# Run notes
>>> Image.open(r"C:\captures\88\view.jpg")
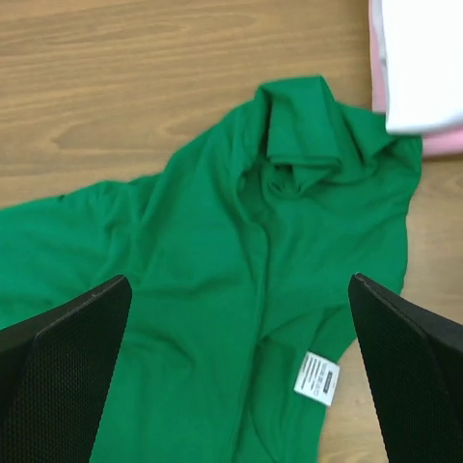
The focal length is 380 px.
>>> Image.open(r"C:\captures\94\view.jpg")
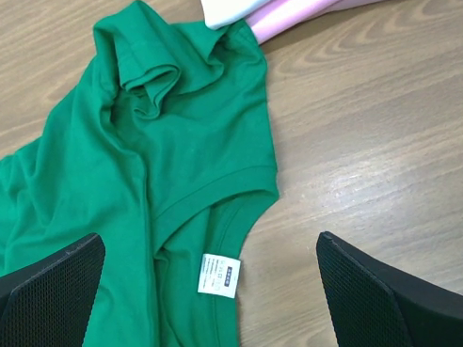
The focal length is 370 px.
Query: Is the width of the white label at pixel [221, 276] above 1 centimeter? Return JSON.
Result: {"estimate": true}
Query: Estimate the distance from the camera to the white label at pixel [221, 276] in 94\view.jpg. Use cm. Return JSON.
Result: {"estimate_cm": 28.8}
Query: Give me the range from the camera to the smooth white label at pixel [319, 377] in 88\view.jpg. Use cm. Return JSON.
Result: {"estimate_cm": 28.8}
